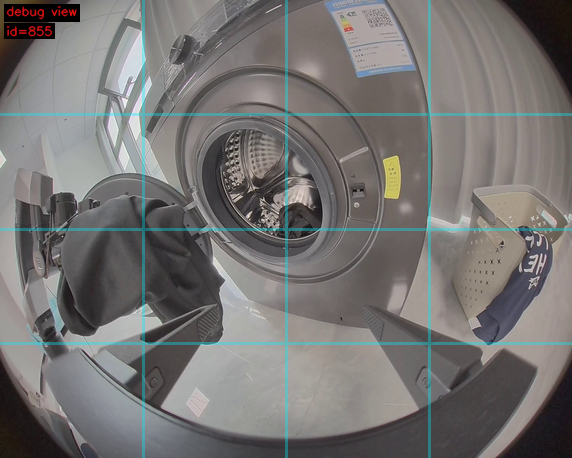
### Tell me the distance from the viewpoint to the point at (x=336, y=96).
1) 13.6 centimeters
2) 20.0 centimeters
1

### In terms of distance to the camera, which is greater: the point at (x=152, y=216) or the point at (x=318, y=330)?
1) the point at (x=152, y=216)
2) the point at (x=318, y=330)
2

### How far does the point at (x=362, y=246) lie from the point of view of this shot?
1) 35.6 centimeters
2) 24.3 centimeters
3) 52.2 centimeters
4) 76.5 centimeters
2

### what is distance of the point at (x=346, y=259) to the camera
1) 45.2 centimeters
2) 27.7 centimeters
2

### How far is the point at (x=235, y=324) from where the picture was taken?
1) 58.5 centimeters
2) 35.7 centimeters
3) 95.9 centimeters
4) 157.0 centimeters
1

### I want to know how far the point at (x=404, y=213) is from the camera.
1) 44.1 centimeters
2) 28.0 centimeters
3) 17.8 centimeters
3

